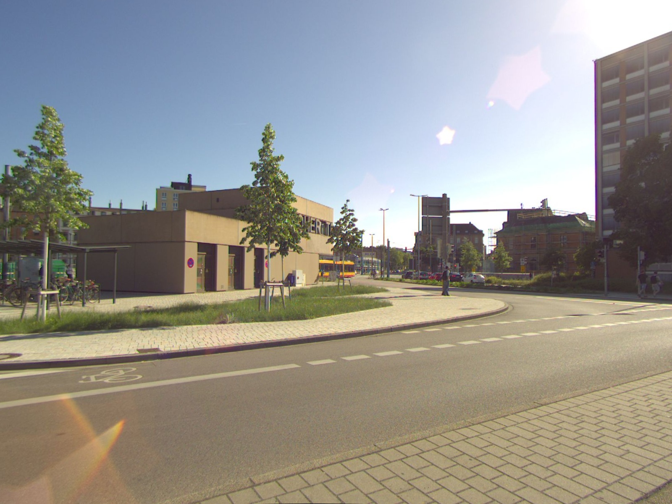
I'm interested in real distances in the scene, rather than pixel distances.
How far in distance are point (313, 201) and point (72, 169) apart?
28.3 metres

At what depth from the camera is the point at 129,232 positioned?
24286mm

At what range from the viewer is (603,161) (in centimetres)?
7517

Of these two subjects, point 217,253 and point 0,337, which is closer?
point 0,337

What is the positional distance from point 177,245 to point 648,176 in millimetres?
47421

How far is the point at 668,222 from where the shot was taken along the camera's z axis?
41957 mm

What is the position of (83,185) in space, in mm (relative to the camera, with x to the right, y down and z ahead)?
(-6996, -1757, 11120)

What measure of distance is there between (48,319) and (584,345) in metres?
12.2

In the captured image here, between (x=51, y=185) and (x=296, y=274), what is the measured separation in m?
24.4

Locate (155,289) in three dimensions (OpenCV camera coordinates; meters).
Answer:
(-10.56, 2.09, 23.66)

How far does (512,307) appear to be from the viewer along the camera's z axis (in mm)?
16101

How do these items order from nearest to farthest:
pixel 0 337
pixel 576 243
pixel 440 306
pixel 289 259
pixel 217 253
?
1. pixel 0 337
2. pixel 440 306
3. pixel 217 253
4. pixel 289 259
5. pixel 576 243

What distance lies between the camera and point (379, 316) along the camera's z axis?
38.5 ft

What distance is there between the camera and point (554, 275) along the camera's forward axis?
204 ft

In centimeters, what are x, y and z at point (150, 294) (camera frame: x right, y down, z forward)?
(-955, 209, 2080)

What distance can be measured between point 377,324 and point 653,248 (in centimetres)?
5004

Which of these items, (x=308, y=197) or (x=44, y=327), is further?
(x=308, y=197)

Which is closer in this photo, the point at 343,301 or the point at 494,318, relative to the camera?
the point at 494,318

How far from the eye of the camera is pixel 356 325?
9884 millimetres

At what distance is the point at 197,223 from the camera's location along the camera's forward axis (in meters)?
23.9

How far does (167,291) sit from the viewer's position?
22209 mm

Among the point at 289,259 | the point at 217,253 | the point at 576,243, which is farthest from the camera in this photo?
the point at 576,243

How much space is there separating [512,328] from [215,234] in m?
19.6
